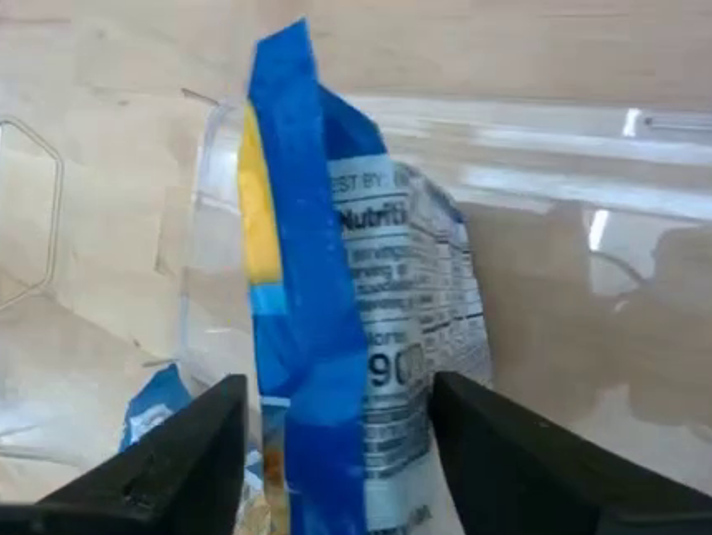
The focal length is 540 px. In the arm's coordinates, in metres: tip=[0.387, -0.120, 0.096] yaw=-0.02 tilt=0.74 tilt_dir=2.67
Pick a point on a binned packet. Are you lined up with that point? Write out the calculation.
Binned packet: at (356, 238)
Where the gripper would land if lowered straight down: (337, 392)
Gap right in the picture ≈ 0.010 m
Gap up in the picture ≈ 0.030 m
Picture right, in the arm's axes = (cos(yaw), sin(yaw)) = (cos(-0.02), sin(-0.02)) = (1.000, -0.020)
Picture up, in the arm's axes = (-sin(yaw), cos(yaw)) = (0.020, 1.000)
Move = gap right · picture right + gap up · picture up = 0.010 · (1.000, -0.020) + 0.030 · (0.020, 1.000) = (0.011, 0.030) m
Target = tip + move = (0.387, -0.120) + (0.011, 0.030) = (0.398, -0.090) m
Distance to move = √(0.011² + 0.030²) = 0.032 m
Lined up (within 0.02 m)? 0.032 ≥ 0.02, so no
